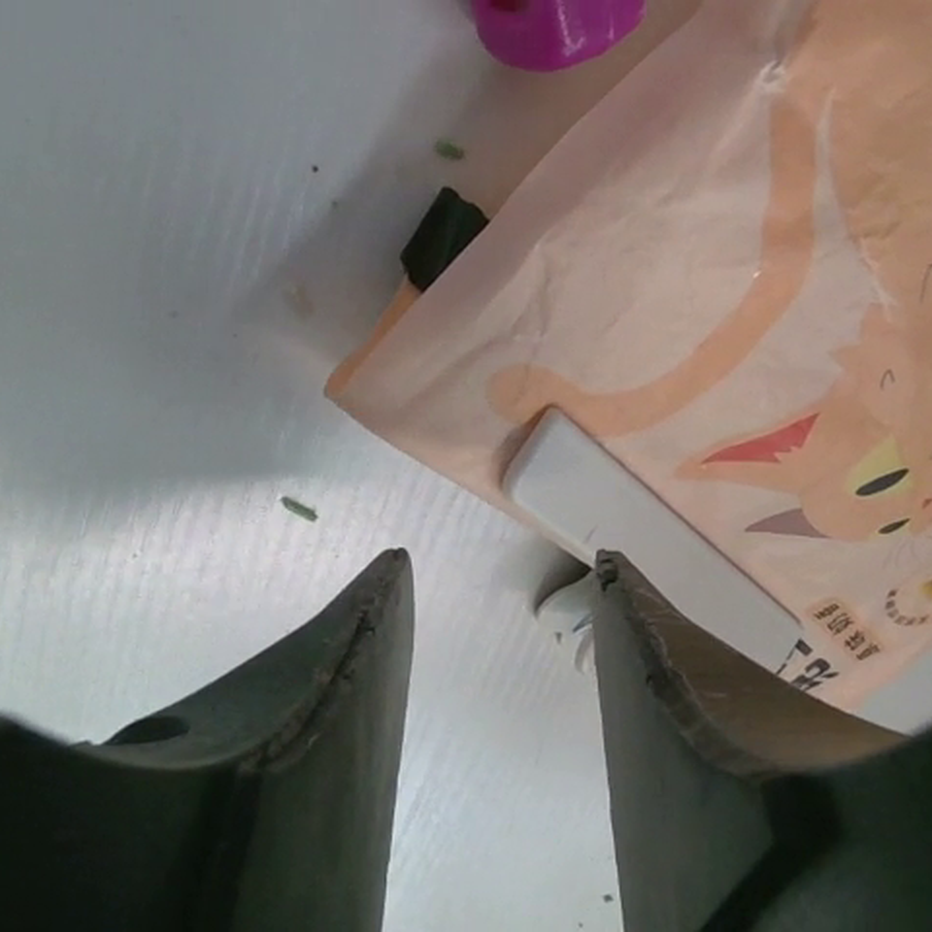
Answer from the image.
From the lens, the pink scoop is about 12.4 cm away.
